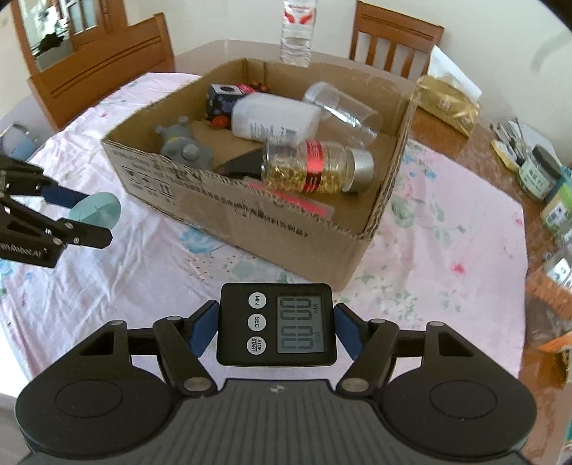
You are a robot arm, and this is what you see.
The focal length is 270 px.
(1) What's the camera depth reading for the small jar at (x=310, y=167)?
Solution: 0.200 meters
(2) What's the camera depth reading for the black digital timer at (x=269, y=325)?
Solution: 0.134 meters
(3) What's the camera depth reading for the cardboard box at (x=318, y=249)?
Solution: 0.166 meters
